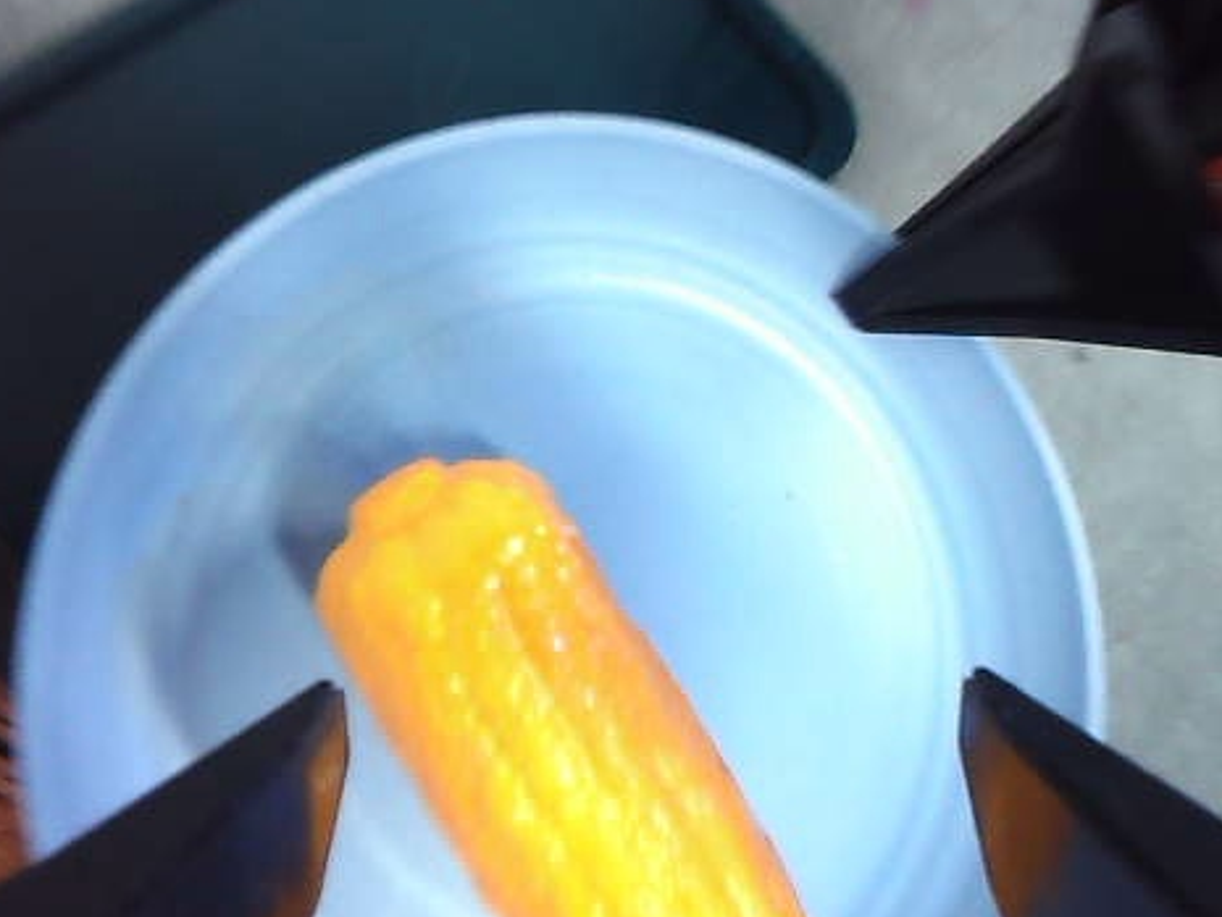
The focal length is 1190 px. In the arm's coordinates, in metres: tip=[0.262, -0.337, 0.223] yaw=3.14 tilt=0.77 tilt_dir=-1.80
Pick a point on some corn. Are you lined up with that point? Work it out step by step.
Corn: pixel (563, 765)
Where the gripper would land, going straight down: (553, 791)
Gap right in the picture ≈ 0.001 m
Gap up in the picture ≈ 0.004 m
Picture right, in the arm's axes = (cos(yaw), sin(yaw)) = (cos(3.14), sin(3.14)) = (-1.000, 0.002)
Picture up, in the arm's axes = (-sin(yaw), cos(yaw)) = (-0.002, -1.000)
Move = gap right * picture right + gap up * picture up = 0.001 * (-1.000, 0.002) + 0.004 * (-0.002, -1.000) = (-0.001, -0.004) m
Goal = tip + move = (0.262, -0.337) + (-0.001, -0.004) = (0.261, -0.341) m
Distance to move = sqrt((-0.001)^2 + (-0.004)^2) = 0.004 m
Lined up (within 0.02 m)? 0.004 < 0.02, so yes
